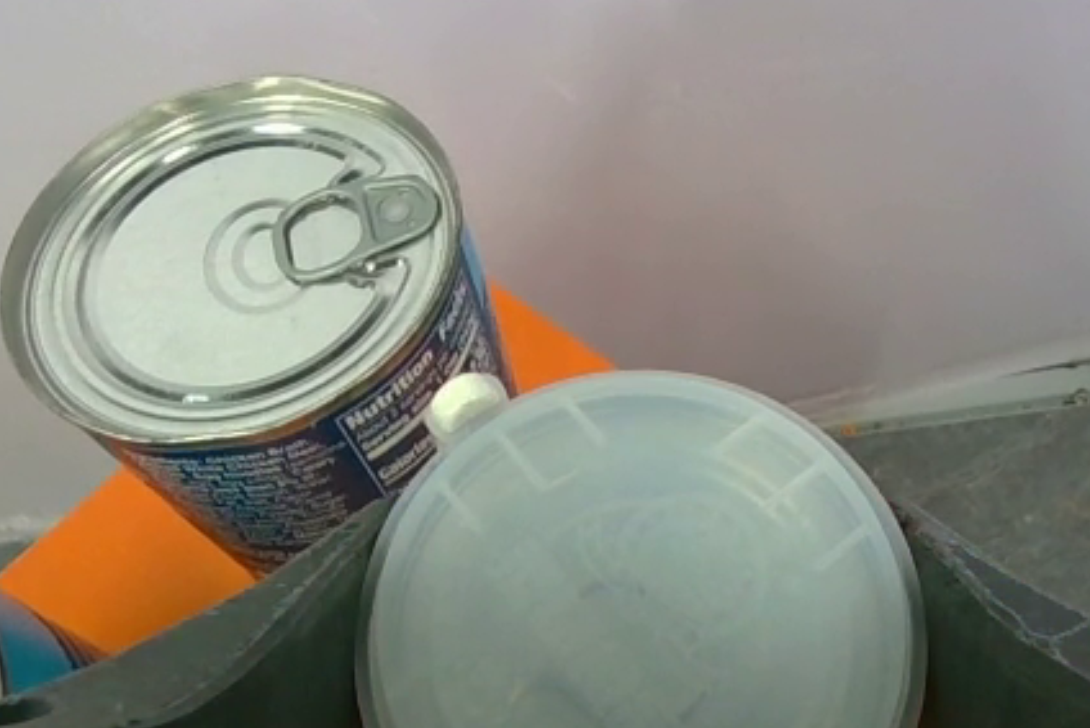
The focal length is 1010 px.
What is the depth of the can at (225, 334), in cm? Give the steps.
True size ≈ 8.3 cm
Endpoints: (110, 451), (428, 132)
Size in the image = √((428 − 110)² + (451 − 132)²) = 450 px
Distance from the camera = focal length × true size / size in the image = 1010 × 8.3 / 450 = 18.6 cm
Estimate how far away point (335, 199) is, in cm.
19.2
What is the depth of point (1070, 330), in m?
0.657
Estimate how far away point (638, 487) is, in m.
0.121
